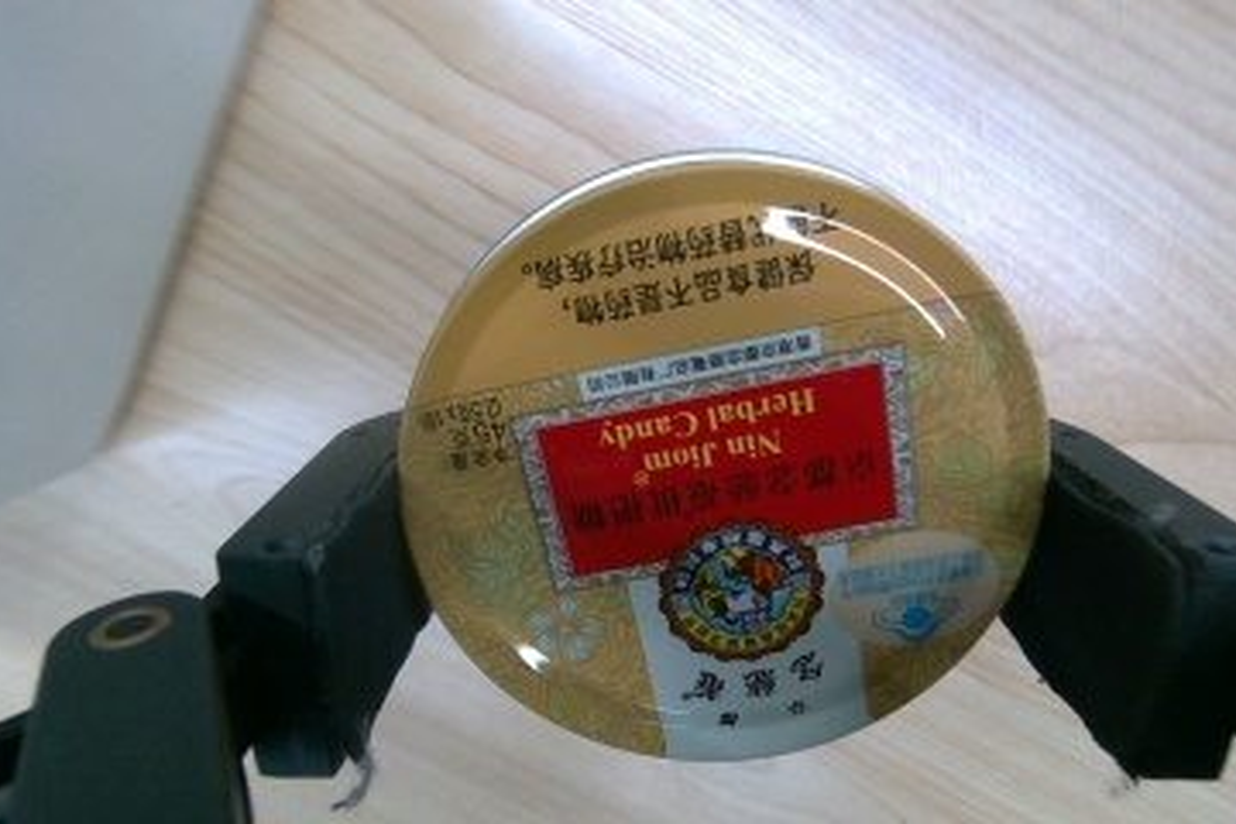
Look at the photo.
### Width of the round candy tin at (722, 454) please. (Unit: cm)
7.0

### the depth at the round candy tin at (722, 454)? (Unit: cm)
7.8

